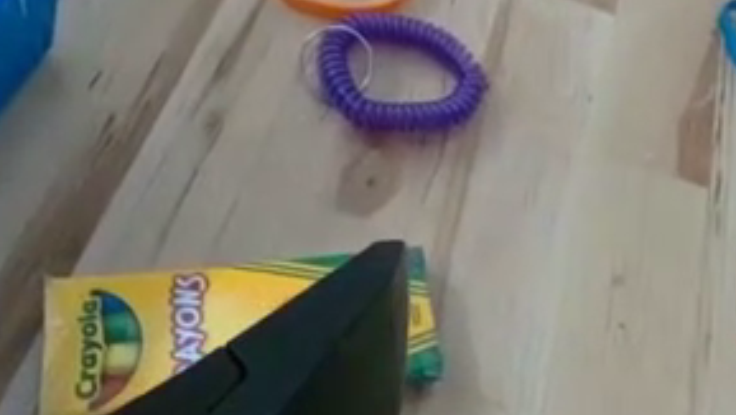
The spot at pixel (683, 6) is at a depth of 0.309 m.
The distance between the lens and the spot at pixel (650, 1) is 0.307 m.
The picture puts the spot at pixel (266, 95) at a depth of 0.264 m.
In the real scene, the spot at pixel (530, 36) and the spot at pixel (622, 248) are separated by 0.085 m, point to point.
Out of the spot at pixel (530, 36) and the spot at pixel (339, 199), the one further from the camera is the spot at pixel (530, 36).
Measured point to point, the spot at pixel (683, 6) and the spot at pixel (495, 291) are 0.151 m apart.
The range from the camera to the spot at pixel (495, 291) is 0.244 m.
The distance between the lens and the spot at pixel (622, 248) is 0.256 m.
